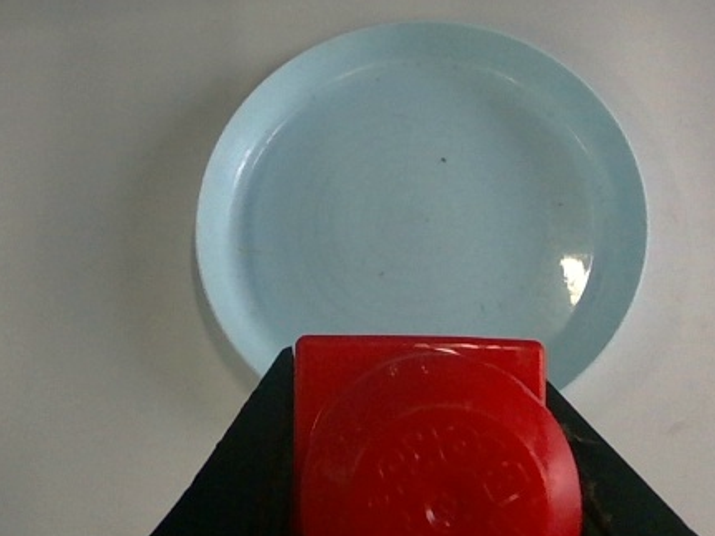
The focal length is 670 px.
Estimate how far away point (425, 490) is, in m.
0.062
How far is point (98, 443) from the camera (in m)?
0.266
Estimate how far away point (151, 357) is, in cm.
27.8
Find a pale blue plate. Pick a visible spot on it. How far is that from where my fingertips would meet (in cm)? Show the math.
Where the fingertips would meet: pixel (397, 374), depth ≈ 10.1 cm
Pale blue plate: pixel (422, 180), depth ≈ 29.5 cm
Ahead = object depth − fingertip depth = 29.5 − 10.1 = 19.4 cm
Right of the fingertips ≈ 2.8 cm
Down from the fingertips ≈ -4.2 cm
Distance = √(ahead² + right² + down²) = √(19.4² + 2.8² + (-4.2)²) = 20.0 cm
